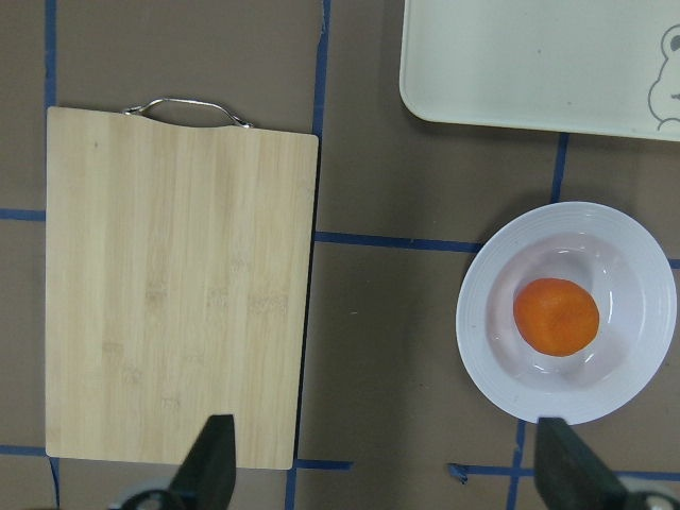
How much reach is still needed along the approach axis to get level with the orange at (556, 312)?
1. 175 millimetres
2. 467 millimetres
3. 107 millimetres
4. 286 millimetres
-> 4.
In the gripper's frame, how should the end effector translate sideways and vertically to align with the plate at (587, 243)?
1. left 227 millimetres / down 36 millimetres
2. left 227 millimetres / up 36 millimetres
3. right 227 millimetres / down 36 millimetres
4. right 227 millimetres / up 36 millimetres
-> 4.
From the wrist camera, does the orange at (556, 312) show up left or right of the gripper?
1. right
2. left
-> 1.
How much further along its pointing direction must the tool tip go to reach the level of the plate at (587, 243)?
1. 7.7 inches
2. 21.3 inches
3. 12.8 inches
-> 3.
